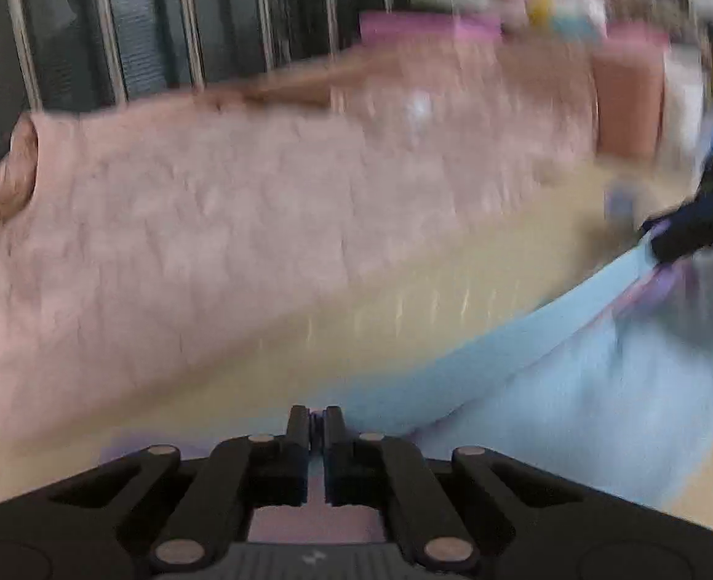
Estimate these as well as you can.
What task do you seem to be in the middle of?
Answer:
Handling or folding blue fabric
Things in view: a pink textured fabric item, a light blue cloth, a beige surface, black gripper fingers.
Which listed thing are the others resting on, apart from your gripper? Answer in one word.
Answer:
Surface
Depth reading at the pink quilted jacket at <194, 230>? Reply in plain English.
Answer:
35.9 cm.
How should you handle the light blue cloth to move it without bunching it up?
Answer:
Pinch an edge and lift gently
